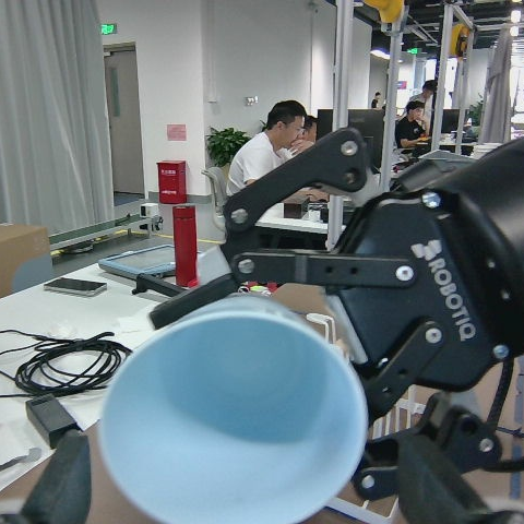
forward distance from the fingertips along the gripper's pointing direction to the cup at (235,415): 5.5 centimetres.
fingertip-to-cup at (235,415) lateral offset: 0.2 centimetres to the left.
